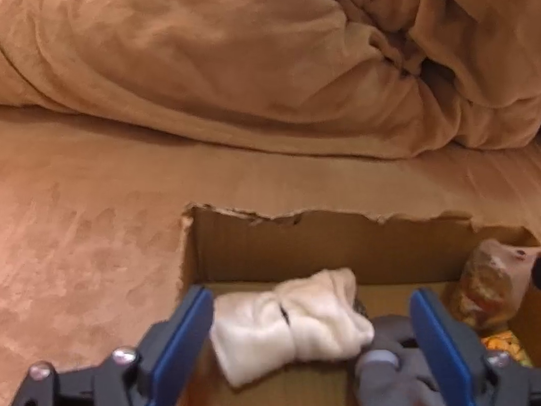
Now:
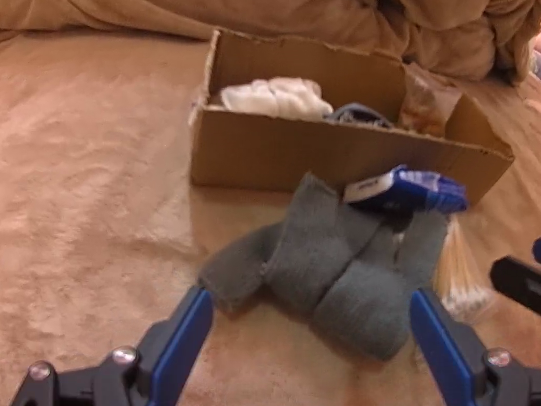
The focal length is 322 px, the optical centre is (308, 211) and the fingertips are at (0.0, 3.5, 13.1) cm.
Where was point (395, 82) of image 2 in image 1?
[457, 248]
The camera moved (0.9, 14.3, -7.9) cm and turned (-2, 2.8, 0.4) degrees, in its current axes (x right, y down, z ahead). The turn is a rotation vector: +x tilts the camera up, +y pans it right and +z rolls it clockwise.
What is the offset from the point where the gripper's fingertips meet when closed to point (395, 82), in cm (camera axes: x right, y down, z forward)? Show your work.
Same point in image 1: (457, 248)
Lens distortion: too large to triangulate
Depth by eye ≈ 29.2 cm
Right of the camera ≈ 8.5 cm
Down from the camera ≈ -12.7 cm
Offset = (right, down, depth) - fingertips = (8.5, -12.7, 29.2) - (0.0, 3.5, 13.1) = (8.5, -16.2, 16.1) cm
Between the fingers? no
